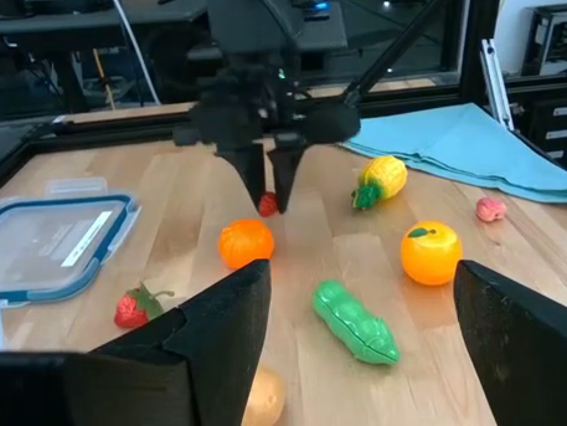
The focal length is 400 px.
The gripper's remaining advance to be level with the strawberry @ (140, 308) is 17.7 centimeters.
